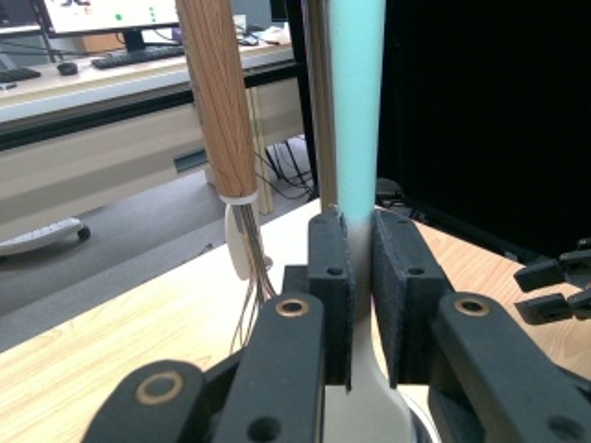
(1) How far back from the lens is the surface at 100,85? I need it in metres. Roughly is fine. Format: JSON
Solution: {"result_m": 1.3}
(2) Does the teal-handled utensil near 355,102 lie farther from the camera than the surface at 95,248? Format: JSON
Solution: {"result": false}
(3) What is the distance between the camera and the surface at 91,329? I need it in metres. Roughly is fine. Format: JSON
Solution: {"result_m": 0.5}
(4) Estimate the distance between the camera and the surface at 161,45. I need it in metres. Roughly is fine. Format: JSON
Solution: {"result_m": 1.7}
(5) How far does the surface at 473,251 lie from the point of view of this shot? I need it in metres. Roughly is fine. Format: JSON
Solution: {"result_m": 0.6}
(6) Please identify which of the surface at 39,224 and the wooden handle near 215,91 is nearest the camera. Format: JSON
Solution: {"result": "wooden handle near 215,91"}
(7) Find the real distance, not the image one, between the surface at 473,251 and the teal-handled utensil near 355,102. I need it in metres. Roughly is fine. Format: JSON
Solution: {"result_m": 0.5}
